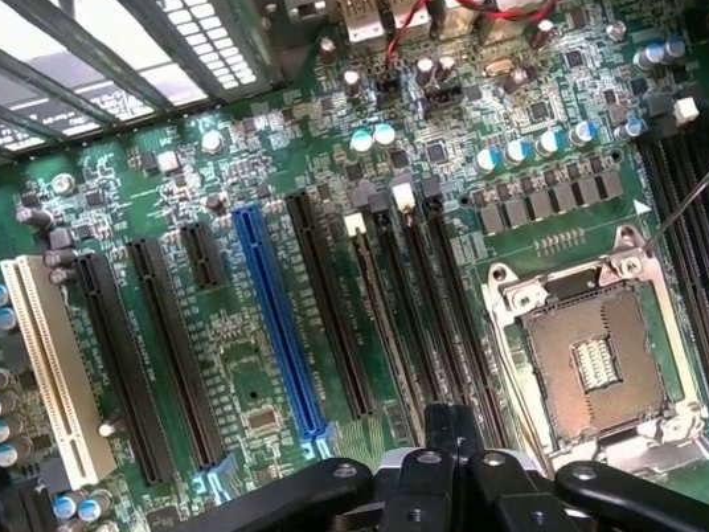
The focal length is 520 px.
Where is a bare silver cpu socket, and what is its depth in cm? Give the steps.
Location: (589, 360)
Endpoints: (507, 387), (682, 336)
Apparent size = √((682 − 507)² + (387 − 336)²) = 182 px
Actual size ≈ 7.8 cm
Distance = focal length × actual size / apparent size = 520 × 7.8 / 182 = 22.3 cm
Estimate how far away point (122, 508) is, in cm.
20.0
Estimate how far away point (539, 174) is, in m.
0.212
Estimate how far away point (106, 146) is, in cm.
20.0
